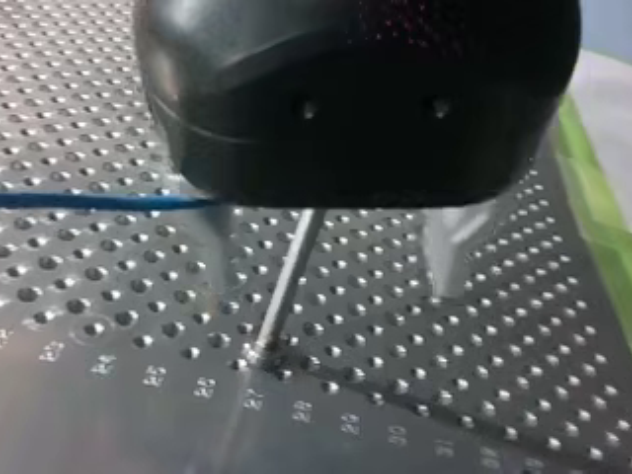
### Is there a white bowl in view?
Nope.

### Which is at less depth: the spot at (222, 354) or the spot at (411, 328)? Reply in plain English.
In the comparison between the spot at (222, 354) and the spot at (411, 328), the closer to the camera is the spot at (222, 354).

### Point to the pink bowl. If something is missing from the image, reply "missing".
missing

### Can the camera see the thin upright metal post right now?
Yep.

